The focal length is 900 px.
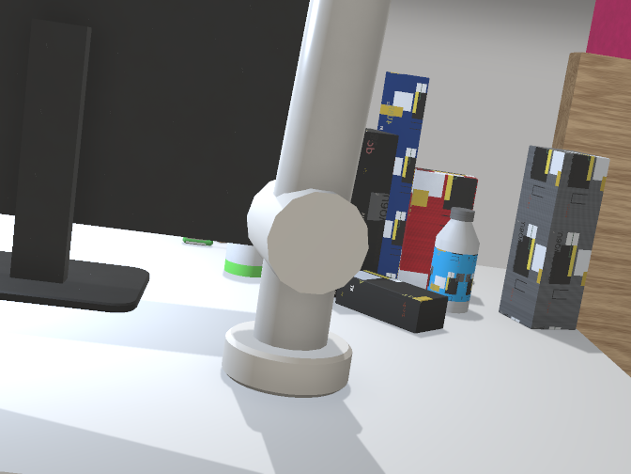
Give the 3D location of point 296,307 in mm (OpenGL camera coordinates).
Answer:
(-16, -59, -763)

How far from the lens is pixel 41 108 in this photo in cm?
93.0

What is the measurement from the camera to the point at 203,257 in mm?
1234

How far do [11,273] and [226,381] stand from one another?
32.0 cm

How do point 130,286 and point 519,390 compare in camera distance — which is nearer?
point 519,390

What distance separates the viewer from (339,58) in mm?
728

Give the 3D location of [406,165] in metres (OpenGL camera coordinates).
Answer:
(0.118, 0.094, -1.166)

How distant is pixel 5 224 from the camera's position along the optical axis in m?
1.259

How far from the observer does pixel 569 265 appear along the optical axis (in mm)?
1100

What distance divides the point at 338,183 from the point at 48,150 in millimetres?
353

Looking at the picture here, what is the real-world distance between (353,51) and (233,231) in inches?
12.90

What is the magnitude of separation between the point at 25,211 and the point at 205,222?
0.614 feet

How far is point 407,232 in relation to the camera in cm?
121.2

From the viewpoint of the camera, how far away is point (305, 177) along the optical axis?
74.5cm

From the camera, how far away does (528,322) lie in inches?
43.46

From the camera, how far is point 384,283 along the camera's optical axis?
1.056 metres

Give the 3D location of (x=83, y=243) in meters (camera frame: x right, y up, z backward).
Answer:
(-0.312, -0.008, -1.214)

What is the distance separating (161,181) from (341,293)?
0.846 feet

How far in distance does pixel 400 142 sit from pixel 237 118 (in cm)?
27.2
